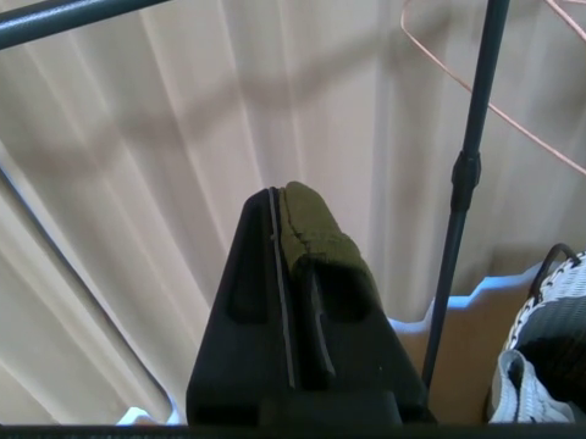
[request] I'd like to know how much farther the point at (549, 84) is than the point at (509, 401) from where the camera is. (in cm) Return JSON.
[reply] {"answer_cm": 19.3}
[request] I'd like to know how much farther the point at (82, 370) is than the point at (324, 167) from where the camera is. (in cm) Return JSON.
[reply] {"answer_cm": 14.4}
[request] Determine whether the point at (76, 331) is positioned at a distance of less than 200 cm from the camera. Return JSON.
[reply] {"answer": true}
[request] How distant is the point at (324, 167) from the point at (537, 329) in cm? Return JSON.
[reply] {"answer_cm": 66.7}
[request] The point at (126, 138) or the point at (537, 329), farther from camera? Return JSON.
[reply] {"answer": "point at (537, 329)"}
